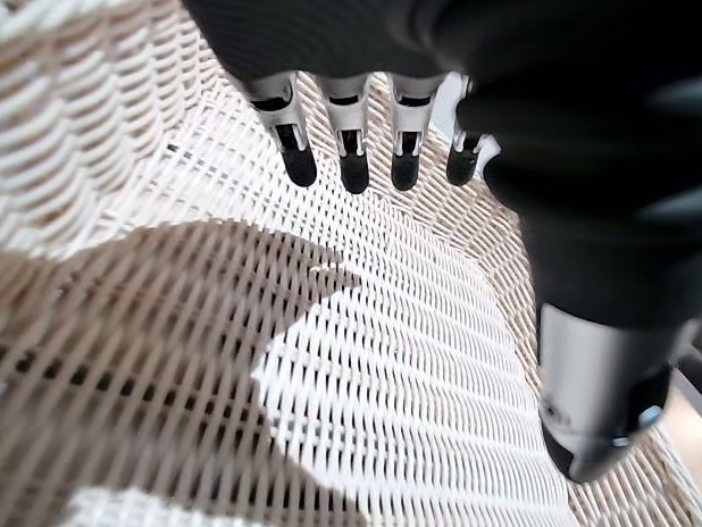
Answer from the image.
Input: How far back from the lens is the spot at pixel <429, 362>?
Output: approximately 19.7 centimeters
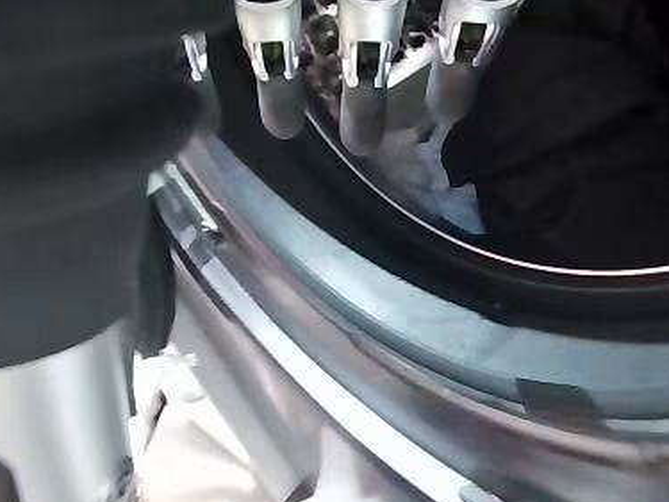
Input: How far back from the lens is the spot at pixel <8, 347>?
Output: approximately 6.3 centimeters
